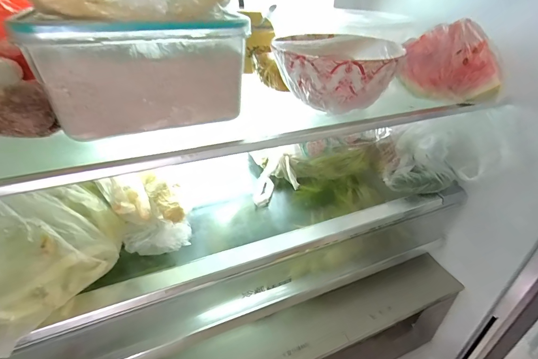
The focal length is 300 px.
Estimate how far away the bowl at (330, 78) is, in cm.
39.1
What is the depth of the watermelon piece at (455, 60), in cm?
40.9
